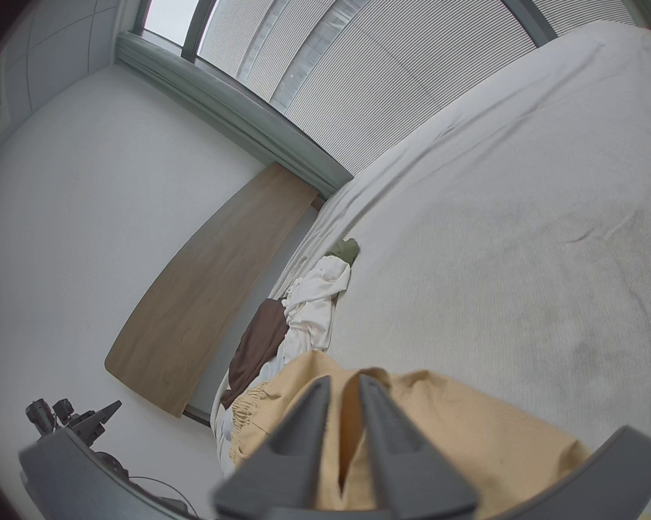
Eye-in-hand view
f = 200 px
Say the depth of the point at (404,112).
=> 91.1 cm
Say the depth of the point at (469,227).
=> 22.2 cm
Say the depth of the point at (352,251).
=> 45.3 cm
